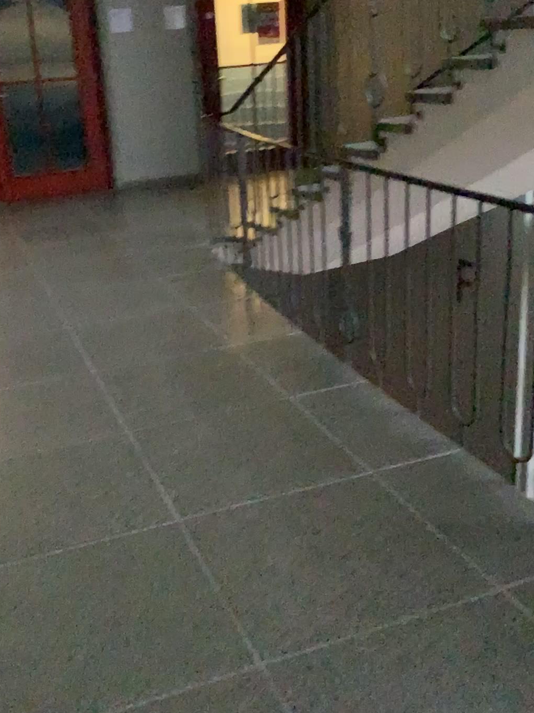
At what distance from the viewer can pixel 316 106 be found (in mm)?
4741

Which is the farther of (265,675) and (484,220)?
(484,220)

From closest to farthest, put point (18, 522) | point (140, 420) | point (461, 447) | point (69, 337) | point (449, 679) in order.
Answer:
point (449, 679), point (18, 522), point (461, 447), point (140, 420), point (69, 337)

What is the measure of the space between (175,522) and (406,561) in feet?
2.34

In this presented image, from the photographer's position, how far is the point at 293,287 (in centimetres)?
405

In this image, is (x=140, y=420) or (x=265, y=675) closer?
(x=265, y=675)

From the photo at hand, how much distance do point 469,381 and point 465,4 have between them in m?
1.77

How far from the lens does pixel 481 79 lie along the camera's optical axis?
3.62m

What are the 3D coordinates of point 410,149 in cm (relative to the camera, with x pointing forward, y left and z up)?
(421, -73, 105)

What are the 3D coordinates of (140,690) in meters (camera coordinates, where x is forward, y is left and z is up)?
(1.98, 0.30, -0.77)

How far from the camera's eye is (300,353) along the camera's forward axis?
3877mm

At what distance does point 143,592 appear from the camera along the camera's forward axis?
2315mm

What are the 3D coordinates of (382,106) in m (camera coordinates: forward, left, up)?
(4.26, -0.60, 1.29)

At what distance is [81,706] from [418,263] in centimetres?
191

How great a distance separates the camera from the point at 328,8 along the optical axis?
14.8 ft

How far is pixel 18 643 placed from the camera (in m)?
2.13

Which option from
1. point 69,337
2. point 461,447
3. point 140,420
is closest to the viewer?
point 461,447

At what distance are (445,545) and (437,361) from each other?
0.77 meters

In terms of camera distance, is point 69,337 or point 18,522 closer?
point 18,522

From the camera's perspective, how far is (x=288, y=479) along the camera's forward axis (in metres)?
2.86

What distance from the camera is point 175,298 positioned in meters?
4.72

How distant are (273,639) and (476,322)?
4.14ft

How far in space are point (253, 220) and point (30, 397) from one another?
1536mm
